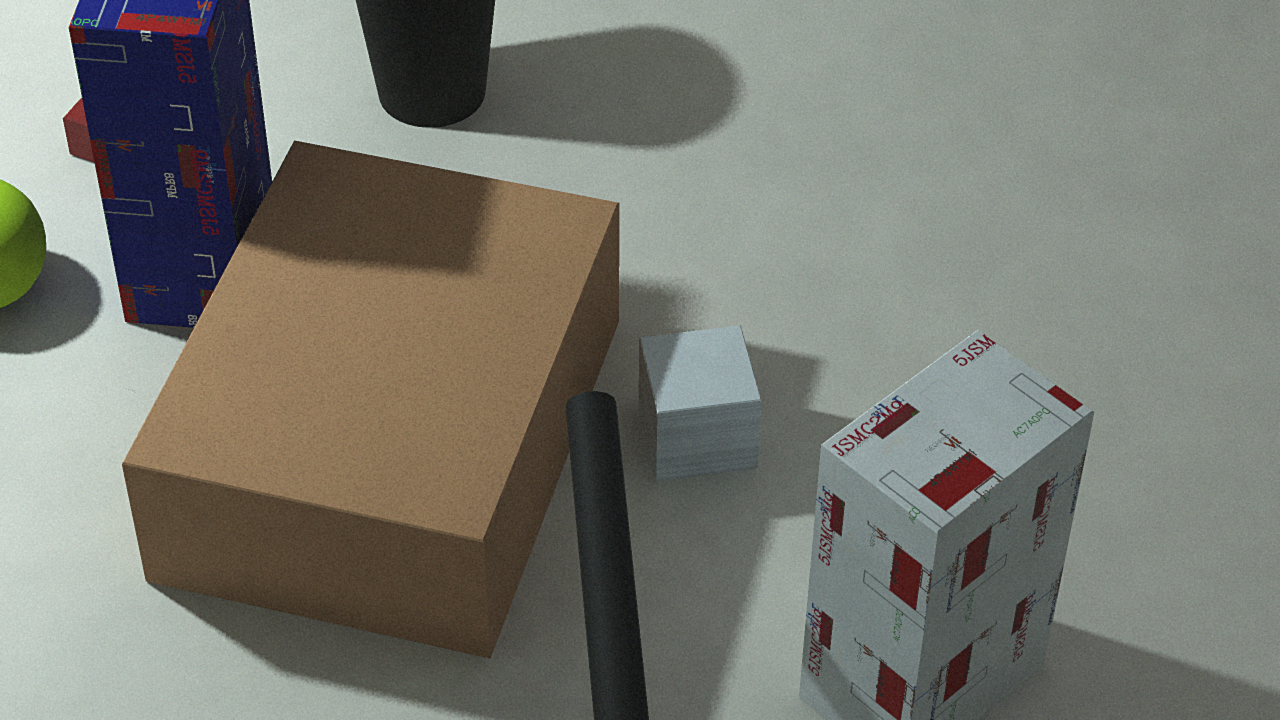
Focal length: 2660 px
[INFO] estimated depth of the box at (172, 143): 124 centimeters
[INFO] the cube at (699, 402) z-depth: 123 centimeters
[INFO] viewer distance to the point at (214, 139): 123 centimeters
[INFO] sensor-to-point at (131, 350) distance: 132 centimeters
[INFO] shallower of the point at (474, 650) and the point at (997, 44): The point at (474, 650)
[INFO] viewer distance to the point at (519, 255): 125 centimeters
